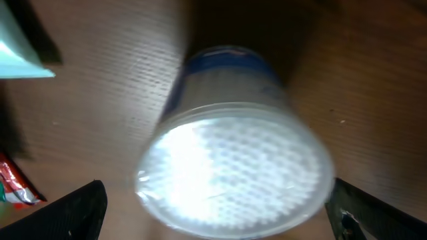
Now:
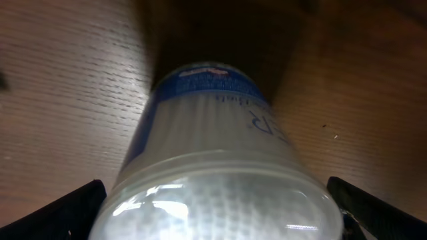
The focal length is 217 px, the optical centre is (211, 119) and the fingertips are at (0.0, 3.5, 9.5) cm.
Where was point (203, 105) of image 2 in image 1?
[223, 78]
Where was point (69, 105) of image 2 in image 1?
[107, 79]
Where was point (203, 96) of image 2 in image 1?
[223, 70]
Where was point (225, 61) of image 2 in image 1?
[246, 45]
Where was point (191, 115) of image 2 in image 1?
[214, 81]
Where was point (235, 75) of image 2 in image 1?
[252, 56]
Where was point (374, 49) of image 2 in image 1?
[382, 38]
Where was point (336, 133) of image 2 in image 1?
[343, 118]
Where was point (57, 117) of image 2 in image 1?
[97, 89]
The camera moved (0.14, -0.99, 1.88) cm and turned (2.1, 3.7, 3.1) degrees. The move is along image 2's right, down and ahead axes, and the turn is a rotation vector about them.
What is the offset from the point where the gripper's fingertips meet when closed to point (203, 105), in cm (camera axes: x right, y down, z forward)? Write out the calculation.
Match in image 1: (223, 78)
Lens distortion: small
Corrected for the turn = (223, 78) rotated by (-2.1, -3.7, -3.1) degrees = (207, 86)
Shift in y = 86 - 105 = -19 px
Pixels from centre = 86 - 119 = -33 px
Depth = (focal length * move down - pixels from centre * move ahead) / shift = (217 * (-0.99) - (-33) * 1.88) / (-19) = (-214.83 - (-62.04)) / (-19) = -152.79 / (-19) = 8.0 cm
Right of the camera = (x - centre x) * depth / focal length = (203 - 211) * 8.0 / 217 = -0.3 cm
Down from the camera = (y - centre y) * depth / focal length = (105 - 119) * 8.0 / 217 = -0.5 cm
From the fingertips = (right, down, depth) - fingertips = (-0.3, -0.5, 8.0) - (0.0, 3.5, 9.5) = (-0.3, -4.0, -1.5) cm
Is that point where the fingertips would close? no
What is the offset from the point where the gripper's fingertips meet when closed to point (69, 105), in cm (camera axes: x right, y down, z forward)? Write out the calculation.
Match in image 1: (107, 79)
Lens distortion: small
Corrected for the turn = (107, 79) rotated by (-2.1, -3.7, -3.1) degrees = (88, 92)
Shift in x = 88 - 69 = 19 px
Pixels from centre = 88 - 211 = -123 px
Depth = (focal length * move right - pixels from centre * move ahead) / shift = (217 * 0.14 - (-123) * 1.88) / 19 = (30.38 - (-231.24)) / 19 = 261.62 / 19 = 13.8 cm
Right of the camera = (x - centre x) * depth / focal length = (69 - 211) * 13.8 / 217 = -9.0 cm
Down from the camera = (y - centre y) * depth / focal length = (105 - 119) * 13.8 / 217 = -0.9 cm
From the fingertips = (right, down, depth) - fingertips = (-9.0, -0.9, 13.8) - (0.0, 3.5, 9.5) = (-9.0, -4.4, 4.3) cm
Is that point where the fingertips would close? no
